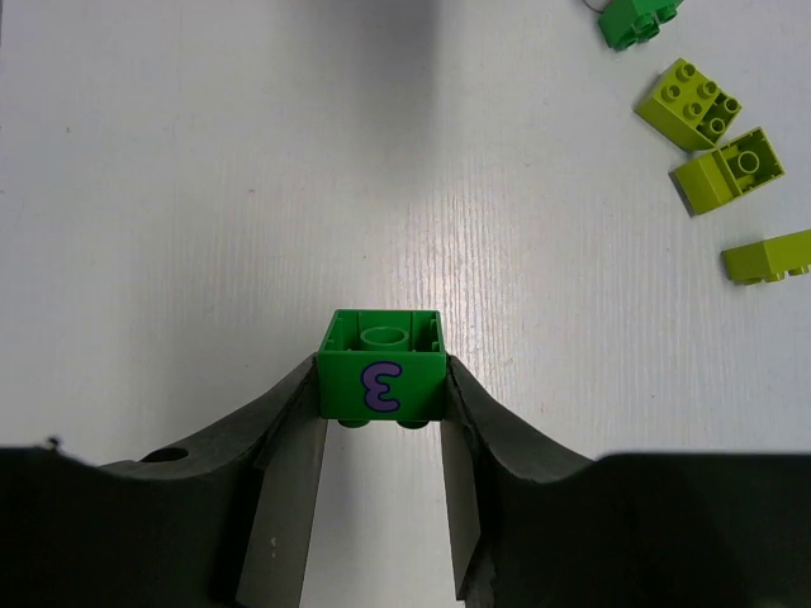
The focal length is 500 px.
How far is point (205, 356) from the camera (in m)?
0.265
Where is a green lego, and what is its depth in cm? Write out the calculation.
Pixel: (382, 360)
Edge pixels: (318, 369), (445, 369)
Size in the image = 445 - 318 = 127 px
Actual size ≈ 3.2 cm
Distance = focal length × actual size / size in the image = 500 × 3.2 / 127 = 12.6 cm
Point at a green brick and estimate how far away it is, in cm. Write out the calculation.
Pixel: (686, 107)
Edge pixels: (656, 82), (721, 135)
Size in the image = √((721 - 656)² + (135 - 82)²) = 84 px
Actual size ≈ 4.9 cm
Distance = focal length × actual size / size in the image = 500 × 4.9 / 84 = 29.2 cm
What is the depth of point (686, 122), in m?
0.283
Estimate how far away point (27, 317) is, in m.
0.257
